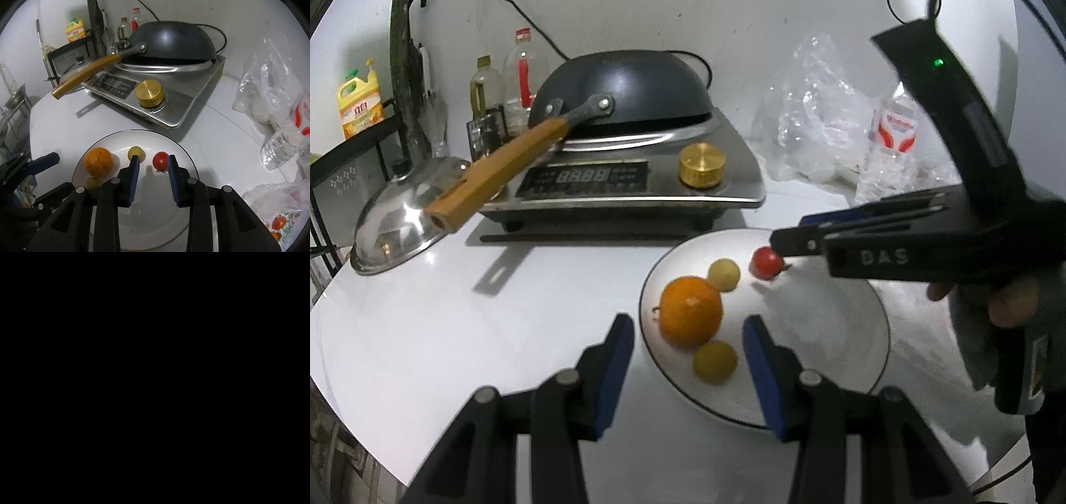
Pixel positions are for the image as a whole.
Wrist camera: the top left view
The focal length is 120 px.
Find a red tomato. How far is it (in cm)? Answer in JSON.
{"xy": [160, 161], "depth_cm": 15.4}
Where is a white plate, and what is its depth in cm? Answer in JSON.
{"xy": [174, 223], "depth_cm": 10.7}
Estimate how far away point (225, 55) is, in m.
0.359
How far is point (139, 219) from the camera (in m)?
0.122
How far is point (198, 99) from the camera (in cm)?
28.8
